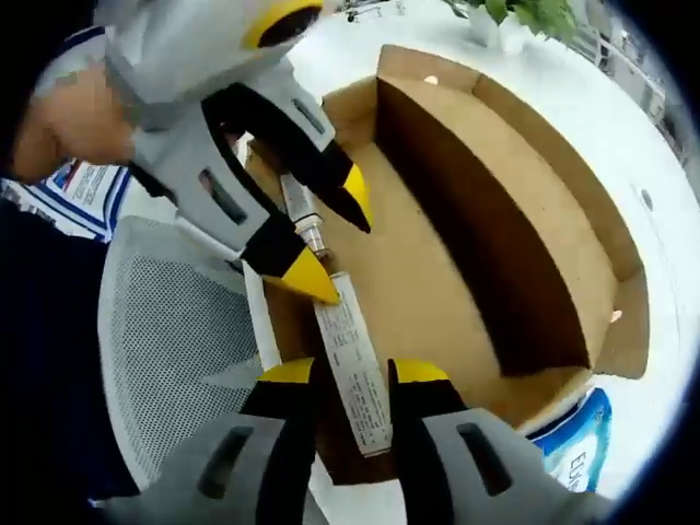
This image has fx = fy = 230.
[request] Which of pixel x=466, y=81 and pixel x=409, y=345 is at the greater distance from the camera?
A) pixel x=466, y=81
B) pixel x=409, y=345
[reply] A) pixel x=466, y=81
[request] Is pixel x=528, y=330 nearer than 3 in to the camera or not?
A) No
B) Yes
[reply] A) No
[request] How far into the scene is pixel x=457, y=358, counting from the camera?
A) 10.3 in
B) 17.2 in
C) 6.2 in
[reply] C) 6.2 in
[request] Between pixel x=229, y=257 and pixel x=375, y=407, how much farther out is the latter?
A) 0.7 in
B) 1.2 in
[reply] B) 1.2 in
